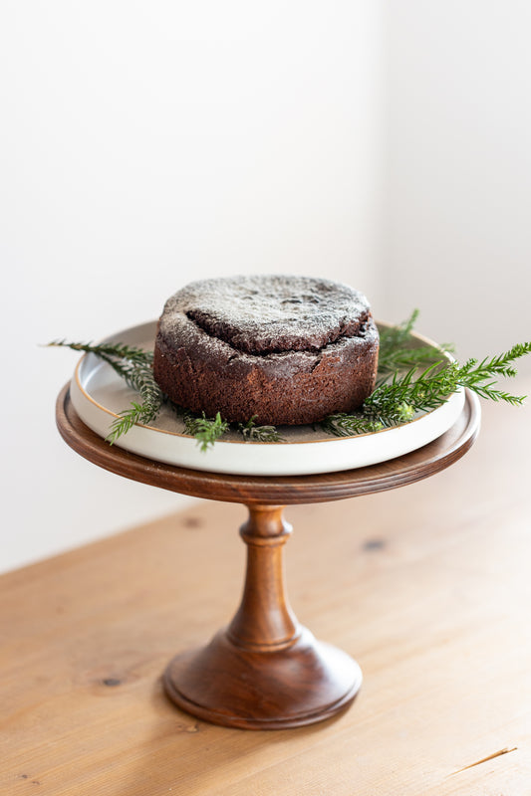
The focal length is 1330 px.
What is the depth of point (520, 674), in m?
1.08
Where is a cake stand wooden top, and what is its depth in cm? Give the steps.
Pixel: (271, 486)
Edges: (65, 441), (453, 462)
Size in the image = sqrt((453 - 65)**2 + (462 - 441)**2) = 389 px
Physical size ~ 25.3 cm
Distance from the camera = focal length * physical size / size in the image = 1330 * 25.3 / 389 = 86.5 cm
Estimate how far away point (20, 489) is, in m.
1.34
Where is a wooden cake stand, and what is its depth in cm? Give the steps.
Pixel: (263, 618)
Edges: (248, 728), (281, 478)
Size in the image = sqrt((281 - 248)**2 + (728 - 478)**2) = 252 px
Physical size ~ 19.7 cm
Distance from the camera = focal length * physical size / size in the image = 1330 * 19.7 / 252 = 104.0 cm
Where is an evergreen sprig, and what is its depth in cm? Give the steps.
Pixel: (132, 378)
Edges: (105, 343), (150, 421)
Size in the image = sqrt((150 - 105)**2 + (421 - 343)**2) = 90 px
Physical size ~ 6.7 cm
Distance from the camera = focal length * physical size / size in the image = 1330 * 6.7 / 90 = 99.0 cm
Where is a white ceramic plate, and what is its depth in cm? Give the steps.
Pixel: (232, 450)
Edges: (74, 405), (447, 429)
Size in the image = sqrt((447 - 74)**2 + (429 - 405)**2) = 374 px
Physical size ~ 24.5 cm
Distance from the camera = focal length * physical size / size in the image = 1330 * 24.5 / 374 = 87.1 cm
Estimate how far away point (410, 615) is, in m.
1.18
